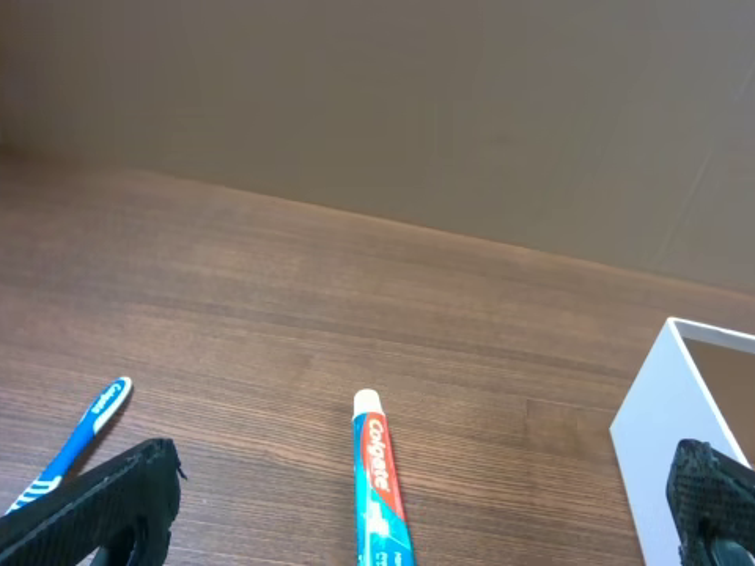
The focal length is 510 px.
left or right from the fingertips to the blue toothbrush @ [76, 441] = left
the blue toothbrush @ [76, 441] ahead of fingertips along the tool axis (millimeters) = 134
